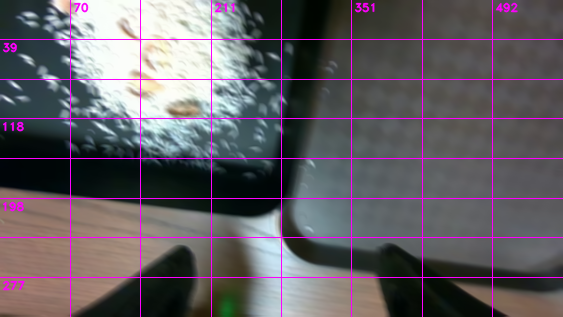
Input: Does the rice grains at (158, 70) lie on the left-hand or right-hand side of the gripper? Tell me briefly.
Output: I'd say left.
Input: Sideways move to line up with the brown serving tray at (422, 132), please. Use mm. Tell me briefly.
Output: About 103 millimetres right, I think.
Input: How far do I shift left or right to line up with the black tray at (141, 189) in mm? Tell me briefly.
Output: 93 millimetres left to line up with the black tray at (141, 189).
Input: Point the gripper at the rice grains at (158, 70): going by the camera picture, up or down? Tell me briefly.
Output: Shift up, then it points at the rice grains at (158, 70).
